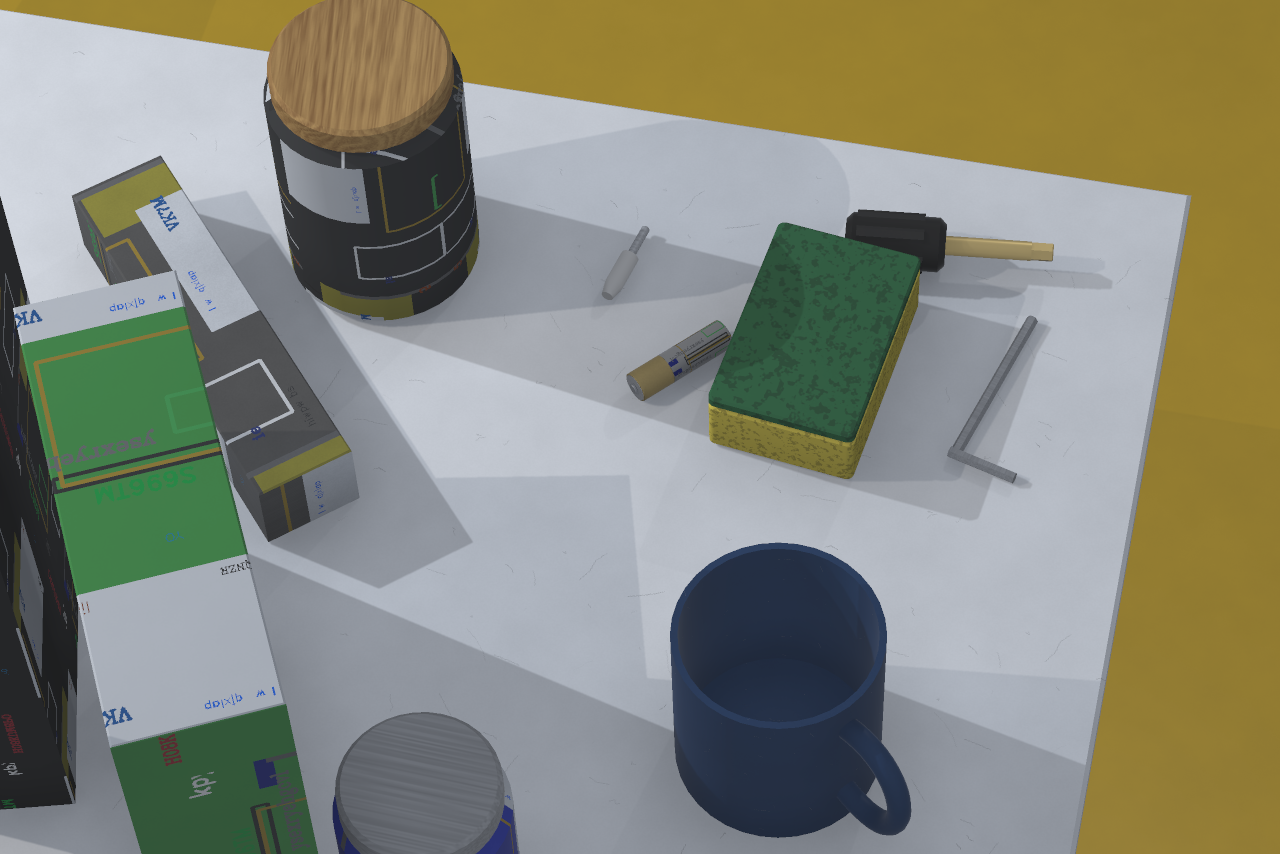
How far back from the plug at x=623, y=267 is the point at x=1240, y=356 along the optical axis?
0.84 m
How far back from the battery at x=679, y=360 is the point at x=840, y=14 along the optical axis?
1.05 m
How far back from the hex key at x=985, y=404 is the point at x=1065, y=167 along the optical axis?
0.98 m
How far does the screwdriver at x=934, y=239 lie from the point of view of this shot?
1.68 m
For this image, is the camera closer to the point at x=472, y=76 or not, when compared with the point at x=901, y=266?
No
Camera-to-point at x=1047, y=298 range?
1.69 m
